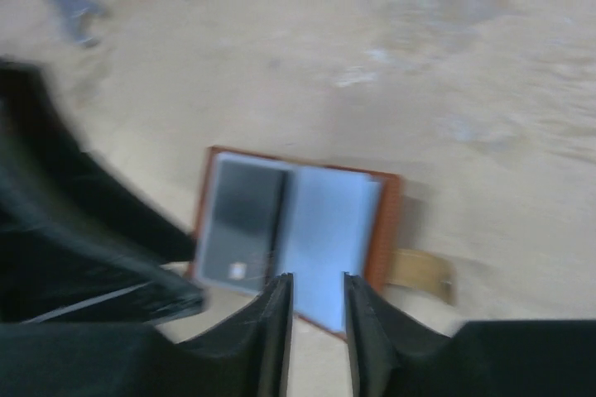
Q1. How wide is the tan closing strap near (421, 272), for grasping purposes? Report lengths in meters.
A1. 0.023

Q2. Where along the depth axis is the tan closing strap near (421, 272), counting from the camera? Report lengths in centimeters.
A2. 22.5

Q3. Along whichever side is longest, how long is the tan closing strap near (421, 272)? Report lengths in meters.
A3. 0.038

